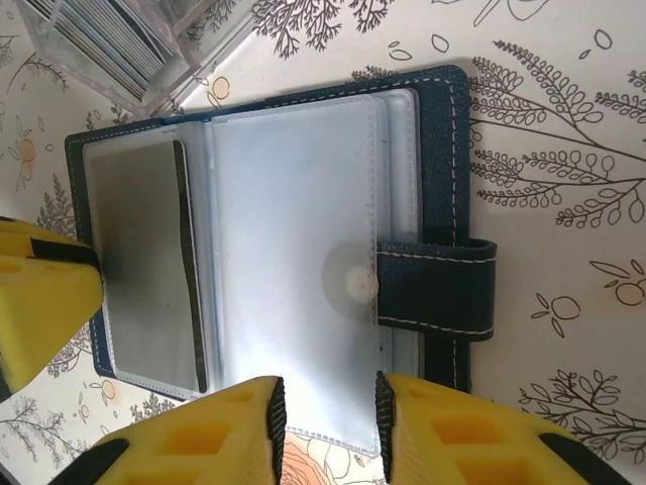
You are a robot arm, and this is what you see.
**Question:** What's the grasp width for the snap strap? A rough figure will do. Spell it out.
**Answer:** Three centimetres.

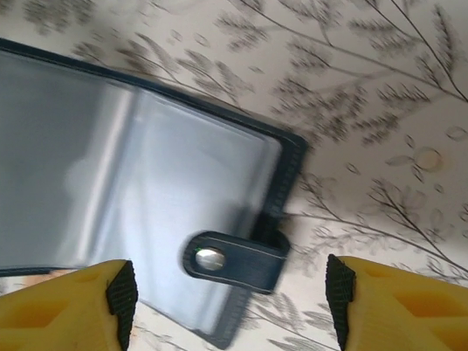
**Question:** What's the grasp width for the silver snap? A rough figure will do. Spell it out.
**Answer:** One centimetre.

